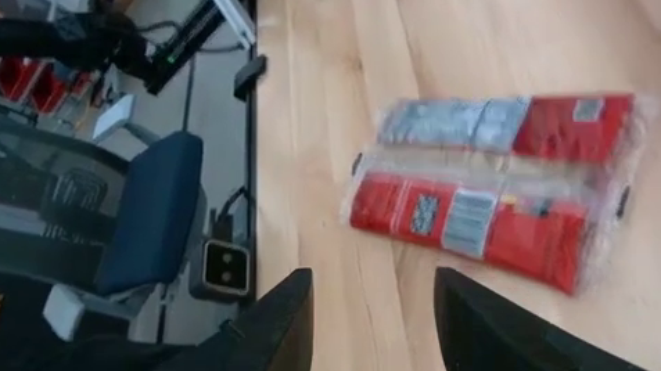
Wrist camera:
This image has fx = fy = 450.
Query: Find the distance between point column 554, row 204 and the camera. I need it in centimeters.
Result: 21.8
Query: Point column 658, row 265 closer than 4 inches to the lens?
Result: No.
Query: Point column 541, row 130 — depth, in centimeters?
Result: 23.8
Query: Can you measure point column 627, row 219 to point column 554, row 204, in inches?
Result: 1.3
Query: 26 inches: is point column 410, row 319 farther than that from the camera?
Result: No.
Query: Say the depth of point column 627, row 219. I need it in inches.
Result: 8.1
